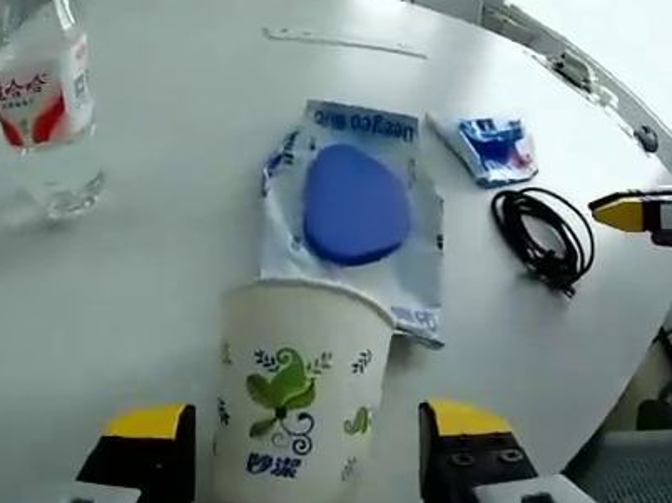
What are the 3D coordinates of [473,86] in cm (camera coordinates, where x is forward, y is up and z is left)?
(52.5, 28.0, -24.0)

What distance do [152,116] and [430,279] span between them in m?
0.254

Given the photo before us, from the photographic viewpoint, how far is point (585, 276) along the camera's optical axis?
0.288 meters

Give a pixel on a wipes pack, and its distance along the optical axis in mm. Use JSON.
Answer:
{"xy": [285, 231], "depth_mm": 202}

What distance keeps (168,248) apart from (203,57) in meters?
0.278

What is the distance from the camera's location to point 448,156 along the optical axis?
0.334 m

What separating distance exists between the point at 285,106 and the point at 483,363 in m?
0.272

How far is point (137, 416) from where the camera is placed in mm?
85

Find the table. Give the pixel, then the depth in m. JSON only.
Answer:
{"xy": [181, 72], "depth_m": 0.311}

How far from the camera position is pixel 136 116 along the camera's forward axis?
0.251 m

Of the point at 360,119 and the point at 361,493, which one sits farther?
the point at 360,119

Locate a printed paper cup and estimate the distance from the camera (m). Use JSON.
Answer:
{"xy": [295, 411], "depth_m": 0.100}

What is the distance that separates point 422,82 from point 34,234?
0.484 metres

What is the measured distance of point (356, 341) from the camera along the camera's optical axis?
117mm

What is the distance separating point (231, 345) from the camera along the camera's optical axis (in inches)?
4.49

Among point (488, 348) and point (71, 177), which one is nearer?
point (71, 177)

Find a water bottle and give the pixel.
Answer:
[39,81]

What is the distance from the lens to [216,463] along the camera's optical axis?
0.100 metres

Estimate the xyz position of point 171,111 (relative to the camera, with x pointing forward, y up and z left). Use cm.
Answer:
(26.5, 12.3, 14.1)

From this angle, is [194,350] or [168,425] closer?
[168,425]

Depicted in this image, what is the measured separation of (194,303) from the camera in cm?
17.1
